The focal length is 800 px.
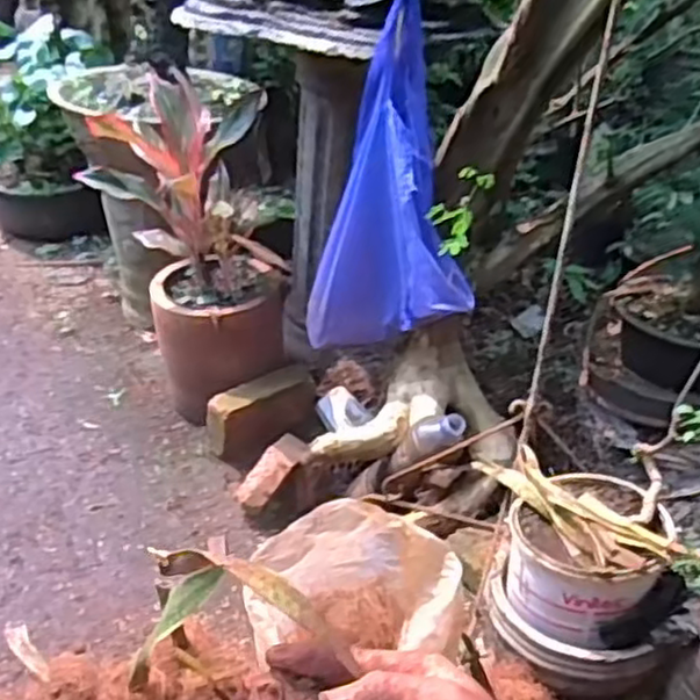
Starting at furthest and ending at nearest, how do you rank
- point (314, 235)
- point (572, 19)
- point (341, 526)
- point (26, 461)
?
point (314, 235) → point (26, 461) → point (572, 19) → point (341, 526)

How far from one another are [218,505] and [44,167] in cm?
117.2

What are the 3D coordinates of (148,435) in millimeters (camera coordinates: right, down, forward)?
(-361, 160, 1411)

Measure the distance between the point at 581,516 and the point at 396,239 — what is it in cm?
47.1

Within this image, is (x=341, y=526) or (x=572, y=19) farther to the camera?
(x=572, y=19)

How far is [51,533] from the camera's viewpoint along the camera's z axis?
1186 millimetres

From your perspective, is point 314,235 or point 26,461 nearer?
point 26,461

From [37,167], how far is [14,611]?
131.3cm

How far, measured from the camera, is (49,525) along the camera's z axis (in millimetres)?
1201

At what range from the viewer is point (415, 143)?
44.11 inches

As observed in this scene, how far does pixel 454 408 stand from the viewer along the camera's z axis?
4.112ft

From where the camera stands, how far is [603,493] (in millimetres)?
989

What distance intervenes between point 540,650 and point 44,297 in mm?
1404

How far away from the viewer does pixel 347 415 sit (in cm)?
140.8

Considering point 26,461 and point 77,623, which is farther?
point 26,461

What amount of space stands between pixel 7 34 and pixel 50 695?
170.2 cm

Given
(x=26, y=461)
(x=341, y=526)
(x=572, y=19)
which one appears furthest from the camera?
(x=26, y=461)

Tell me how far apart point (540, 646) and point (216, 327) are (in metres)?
0.71

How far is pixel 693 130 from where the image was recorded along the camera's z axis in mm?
1055

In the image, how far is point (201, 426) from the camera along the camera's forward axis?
142.0cm

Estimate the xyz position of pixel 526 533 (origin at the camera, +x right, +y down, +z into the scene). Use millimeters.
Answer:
(213, 224, 942)

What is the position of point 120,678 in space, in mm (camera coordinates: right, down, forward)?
(-267, 381, 868)

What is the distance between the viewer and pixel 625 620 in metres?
0.89
